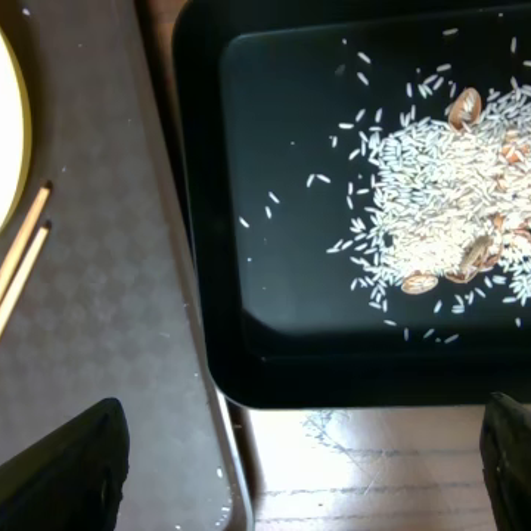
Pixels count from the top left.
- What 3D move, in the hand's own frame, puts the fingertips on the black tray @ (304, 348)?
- Right: 0.004 m, down: 0.078 m and forward: 0.144 m
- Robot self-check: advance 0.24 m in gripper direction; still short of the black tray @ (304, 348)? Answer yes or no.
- No
